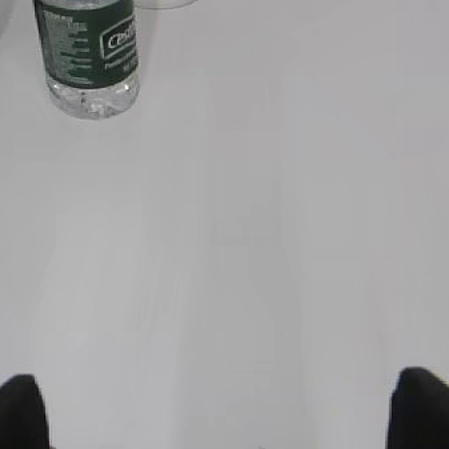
how far ahead along the gripper direction is the bottle seen at (x=85, y=27)
[A] 11.3 in
[B] 23.2 in
[A]
Please say if the bottle seen at (x=85, y=27) is on the left or right of the tool.
[A] right
[B] left
[B]
I'd like to know the vertical offset, gripper frame, from my fingers' line to the bottle seen at (x=85, y=27).
[A] up by 2.1 in
[B] down by 2.1 in
[A]
